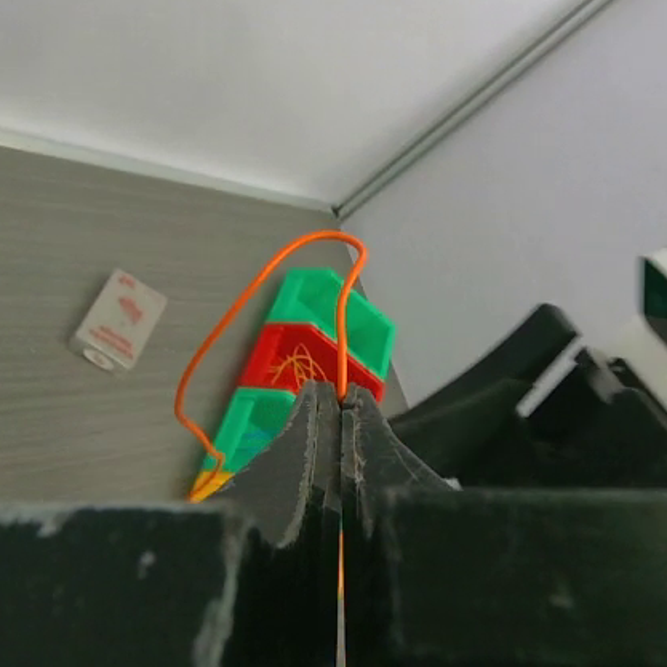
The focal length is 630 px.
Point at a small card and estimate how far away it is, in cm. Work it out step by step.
Position in the image: (119, 315)
Opposite edges: (89, 305), (146, 341)
Size in pixels = sqrt((146 - 89)^2 + (341 - 305)^2) = 67 px
True size ≈ 7.1 cm
Depth = focal length * true size / size in pixels = 630 * 7.1 / 67 = 66.8 cm
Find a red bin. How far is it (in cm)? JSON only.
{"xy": [296, 359], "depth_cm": 85.1}
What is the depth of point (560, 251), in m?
0.925
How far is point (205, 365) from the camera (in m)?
0.782
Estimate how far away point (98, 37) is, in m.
0.689
